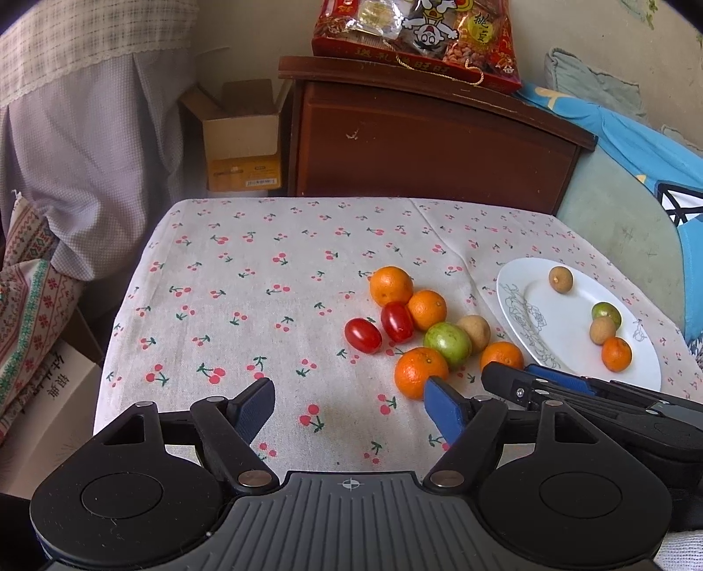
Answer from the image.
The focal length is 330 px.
Compute the depth of the spot at pixel x=103, y=127 in camera coordinates. In centimetres, please. -> Around 29.9 cm.
From the camera's point of view, is the spot at pixel x=267, y=106 more than 100 cm away? Answer yes or no. -> no
does the spot at pixel x=619, y=283 exceed 80 cm in distance from the camera
Answer yes or no. -> no
How far into the scene is the spot at pixel x=358, y=126, counting from the camera in centimetres? -> About 35.8 cm.
How far from the camera would you say the spot at pixel x=525, y=258 is in centimetres? -> It's about 31.7 cm away.
What's the camera's distance to the spot at pixel x=499, y=204 in centimetres? -> I'd say 46.0 cm.
Depth reading at the spot at pixel x=503, y=178 in centimetres? -> It's about 43.0 cm away.
